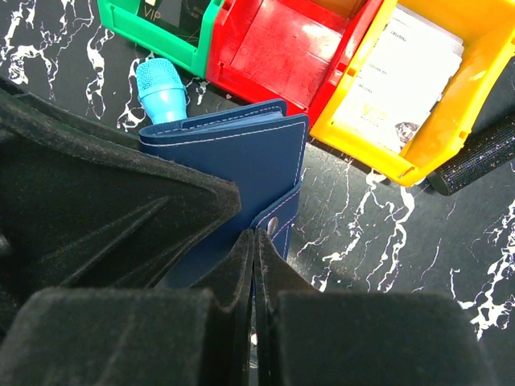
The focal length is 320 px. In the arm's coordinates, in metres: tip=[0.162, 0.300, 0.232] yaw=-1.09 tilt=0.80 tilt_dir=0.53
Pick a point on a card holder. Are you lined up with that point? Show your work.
Card holder: pixel (251, 146)
Where the gripper would land, going straight down: (266, 200)
Error right in the picture ~ -0.001 m
Error up in the picture ~ 0.041 m
Picture right, in the arm's axes = (cos(yaw), sin(yaw)) = (cos(-1.09), sin(-1.09)) = (0.462, -0.887)
Picture up, in the arm's axes = (-sin(yaw), cos(yaw)) = (0.887, 0.462)
Move = error right * picture right + error up * picture up = -0.001 * (0.462, -0.887) + 0.041 * (0.887, 0.462) = (0.036, 0.020) m
New position = tip + move = (0.162, 0.300) + (0.036, 0.020) = (0.198, 0.320) m
Length of the move = sqrt(0.036**2 + 0.020**2) = 0.041 m
Lined up (within 0.02 m)? 0.041 >= 0.02, so no
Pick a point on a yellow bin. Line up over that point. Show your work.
Yellow bin: pixel (484, 23)
Where the gripper would land, going straight down: (266, 200)
Error right in the picture ~ 0.207 m
Error up in the picture ~ 0.175 m
Picture right, in the arm's axes = (cos(yaw), sin(yaw)) = (cos(-1.09), sin(-1.09)) = (0.462, -0.887)
Picture up, in the arm's axes = (-sin(yaw), cos(yaw)) = (0.887, 0.462)
Move = error right * picture right + error up * picture up = 0.207 * (0.462, -0.887) + 0.175 * (0.887, 0.462) = (0.251, -0.103) m
New position = tip + move = (0.162, 0.300) + (0.251, -0.103) = (0.413, 0.197) m
Length of the move = sqrt(0.251**2 + (-0.103)**2) = 0.271 m
Already lined up (within 0.02 m)? 0.271 >= 0.02, so no
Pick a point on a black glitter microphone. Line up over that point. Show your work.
Black glitter microphone: pixel (491, 149)
Where the gripper would land, going straight down: (266, 200)
Error right in the picture ~ 0.228 m
Error up in the picture ~ 0.057 m
Picture right, in the arm's axes = (cos(yaw), sin(yaw)) = (cos(-1.09), sin(-1.09)) = (0.462, -0.887)
Picture up, in the arm's axes = (-sin(yaw), cos(yaw)) = (0.887, 0.462)
Move = error right * picture right + error up * picture up = 0.228 * (0.462, -0.887) + 0.057 * (0.887, 0.462) = (0.156, -0.176) m
New position = tip + move = (0.162, 0.300) + (0.156, -0.176) = (0.318, 0.124) m
Length of the move = sqrt(0.156**2 + (-0.176)**2) = 0.235 m
Already lined up (within 0.02 m)? 0.235 >= 0.02, so no
